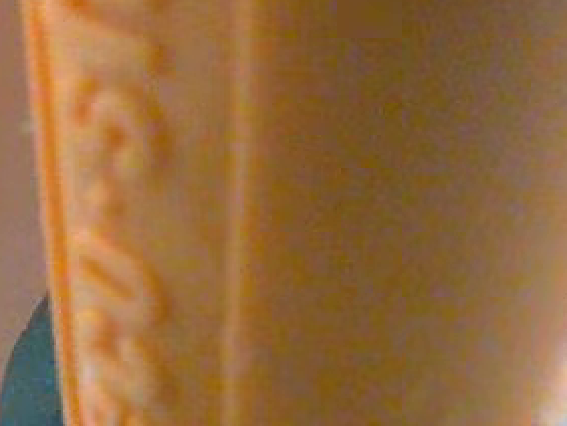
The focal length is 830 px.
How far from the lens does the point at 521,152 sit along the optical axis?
5.3cm

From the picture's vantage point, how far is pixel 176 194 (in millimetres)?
56

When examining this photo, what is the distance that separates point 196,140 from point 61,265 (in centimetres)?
1.9

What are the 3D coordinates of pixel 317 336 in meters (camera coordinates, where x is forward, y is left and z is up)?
(0.060, -0.002, -0.009)

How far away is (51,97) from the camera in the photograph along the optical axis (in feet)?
0.189

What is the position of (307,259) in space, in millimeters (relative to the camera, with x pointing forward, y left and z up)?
(57, -2, -3)

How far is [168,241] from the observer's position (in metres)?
0.058

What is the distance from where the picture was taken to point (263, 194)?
0.179 feet

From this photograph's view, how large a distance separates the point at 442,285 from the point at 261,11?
2.3 centimetres

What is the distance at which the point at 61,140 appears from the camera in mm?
58

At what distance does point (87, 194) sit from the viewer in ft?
0.193

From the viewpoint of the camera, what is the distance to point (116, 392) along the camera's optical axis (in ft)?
0.218

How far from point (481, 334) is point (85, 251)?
0.095 feet

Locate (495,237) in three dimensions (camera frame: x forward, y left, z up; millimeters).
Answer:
(57, -14, -1)

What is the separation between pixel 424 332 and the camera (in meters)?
0.060
